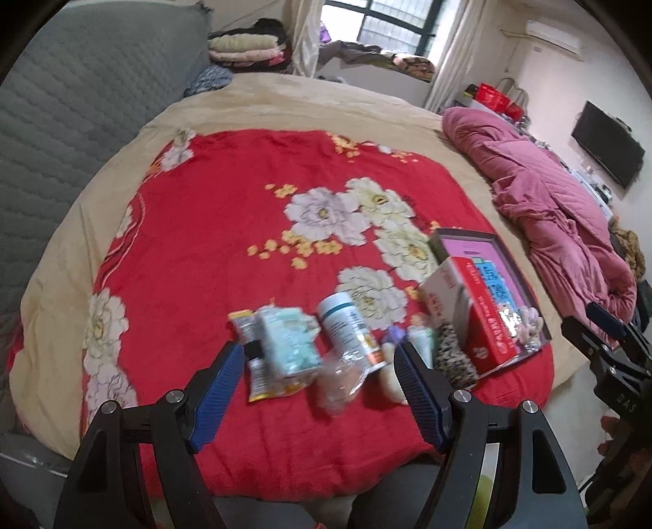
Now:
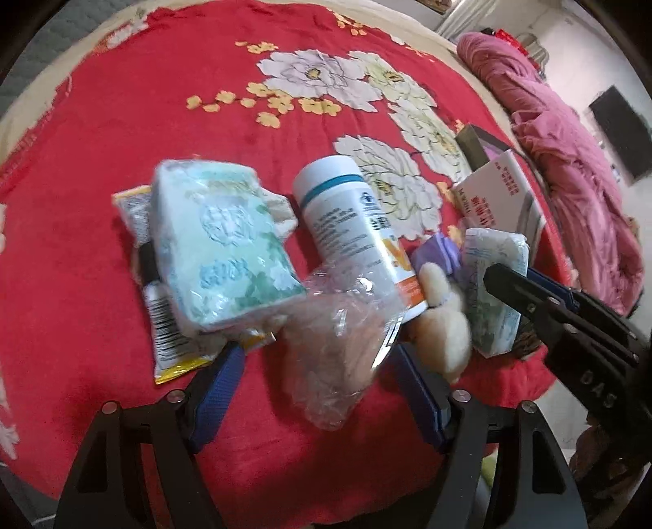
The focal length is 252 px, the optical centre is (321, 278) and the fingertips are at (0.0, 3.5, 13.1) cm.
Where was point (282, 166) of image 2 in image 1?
[309, 296]
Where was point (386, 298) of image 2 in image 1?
[361, 361]
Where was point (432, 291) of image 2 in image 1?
[387, 357]
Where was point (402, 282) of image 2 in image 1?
[371, 353]
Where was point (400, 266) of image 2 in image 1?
[370, 346]
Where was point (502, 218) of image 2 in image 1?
[446, 305]
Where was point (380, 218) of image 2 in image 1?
[359, 324]
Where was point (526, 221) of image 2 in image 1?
[461, 304]
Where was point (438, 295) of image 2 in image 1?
[389, 358]
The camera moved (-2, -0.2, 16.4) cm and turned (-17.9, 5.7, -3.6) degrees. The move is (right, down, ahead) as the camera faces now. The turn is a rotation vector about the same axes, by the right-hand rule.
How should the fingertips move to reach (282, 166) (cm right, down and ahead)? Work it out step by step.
In image 1: (309, 296)
Lens distortion: too large to triangulate
Depth: about 17.4 cm
Right of the camera: about -2.9 cm
Down from the camera: about -8.4 cm
From the fingertips = (right, down, depth) - fingertips = (-2.9, -8.4, 17.4) - (0.0, 3.5, 13.1) = (-2.9, -11.9, 4.3) cm
Between the fingers? no
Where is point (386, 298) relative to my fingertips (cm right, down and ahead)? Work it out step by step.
In image 1: (361, 361)
Lens distortion: small
Without the rotation = (361, 361) rotated by (17.9, -5.7, 3.6) degrees = (332, 280)
Disparity in x = 332 - 386 = -54 px
Pixels from centre = 332 - 321 = 11 px
Depth = (focal length * move right - pixels from centre * move ahead) / disparity = (252 * (-2) - 11 * 16.4) / (-54) = (-504 - 180.4) / (-54) = -684.4 / (-54) = 12.7 cm
Right of the camera = (x - centre x) * depth / focal length = (386 - 321) * 12.7 / 252 = 3.3 cm
Down from the camera = (y - centre y) * depth / focal length = (298 - 278) * 12.7 / 252 = 1.0 cm
From the fingertips = (right, down, depth) - fingertips = (3.3, 1.0, 12.7) - (0.0, 3.5, 13.1) = (3.3, -2.5, -0.4) cm
Between the fingers? no
